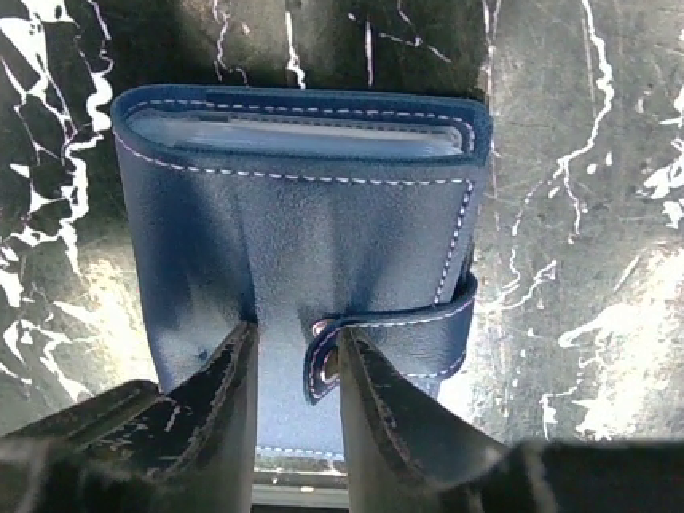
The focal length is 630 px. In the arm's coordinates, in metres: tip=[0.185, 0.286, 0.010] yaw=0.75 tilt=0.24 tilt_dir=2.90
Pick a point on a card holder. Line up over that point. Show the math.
Card holder: at (306, 214)
Spot straight below the gripper: (300, 342)
Offset right in the picture ≈ 0.003 m
Offset up in the picture ≈ 0.041 m
Picture right, in the arm's axes = (cos(yaw), sin(yaw)) = (cos(0.75), sin(0.75)) = (0.732, 0.682)
Picture up, in the arm's axes = (-sin(yaw), cos(yaw)) = (-0.682, 0.732)
Move = offset right × picture right + offset up × picture up = 0.003 × (0.732, 0.682) + 0.041 × (-0.682, 0.732) = (-0.026, 0.032) m
Goal = tip + move = (0.185, 0.286) + (-0.026, 0.032) = (0.159, 0.318) m
Distance to move = √((-0.026)² + 0.032²) = 0.041 m
Lined up before moving (within 0.02 m)? 0.041 ≥ 0.02, so no
